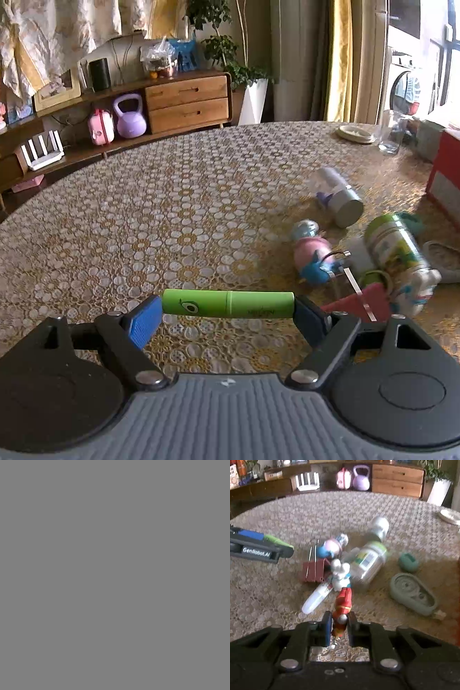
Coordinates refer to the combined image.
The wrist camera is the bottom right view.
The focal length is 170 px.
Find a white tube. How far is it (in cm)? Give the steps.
Location: (316, 597)
Edges: (303, 612), (329, 583)
Size in pixels = √((329 − 303)² + (612 − 583)²) = 39 px
Physical size ≈ 5.6 cm
Distance from the camera = focal length × physical size / size in pixels = 170 × 5.6 / 39 = 24.4 cm
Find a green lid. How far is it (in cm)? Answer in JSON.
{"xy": [377, 546], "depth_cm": 25.6}
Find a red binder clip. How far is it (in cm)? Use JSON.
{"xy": [313, 573], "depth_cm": 24.8}
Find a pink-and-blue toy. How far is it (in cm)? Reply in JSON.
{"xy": [332, 546], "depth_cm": 29.0}
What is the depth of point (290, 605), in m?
0.237
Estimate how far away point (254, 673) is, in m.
0.046
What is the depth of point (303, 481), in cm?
167.3
